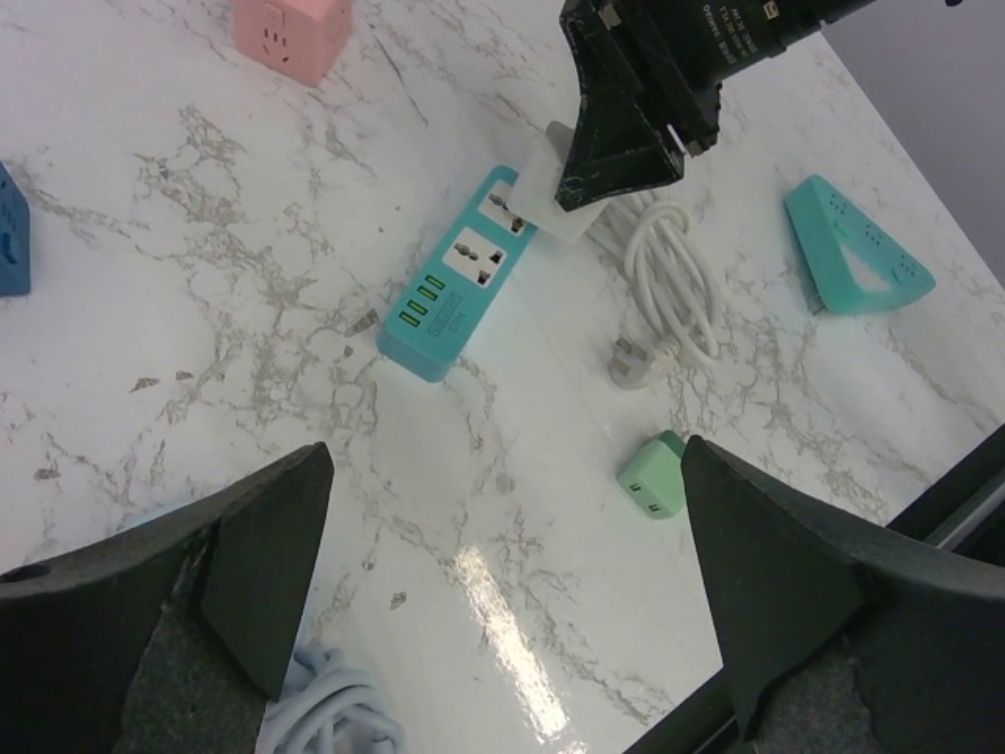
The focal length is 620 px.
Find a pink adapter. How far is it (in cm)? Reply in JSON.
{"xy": [299, 38], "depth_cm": 40.2}
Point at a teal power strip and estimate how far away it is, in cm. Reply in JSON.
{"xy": [431, 322], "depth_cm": 37.1}
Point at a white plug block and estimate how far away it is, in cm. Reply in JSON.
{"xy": [531, 203], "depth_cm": 38.2}
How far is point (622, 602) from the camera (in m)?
0.38
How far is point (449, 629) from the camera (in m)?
0.34
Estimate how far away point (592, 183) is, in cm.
34.7
